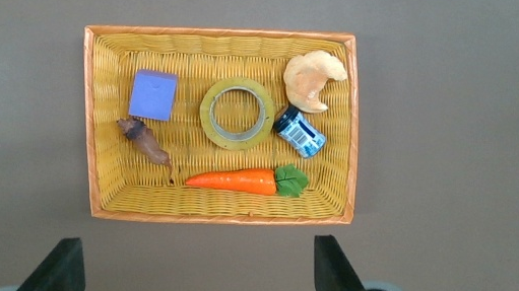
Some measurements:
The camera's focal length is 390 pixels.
How much farther forward along the gripper's axis is the tape near <236, 141> than the fingertips? No need to be exact. Answer: around 44cm
How much space is there between your fingertips and the purple cube near <154, 87>? No need to be exact. Answer: around 42cm
In the photo, does the tape near <236, 141> appear to the left of the hand? Answer: no
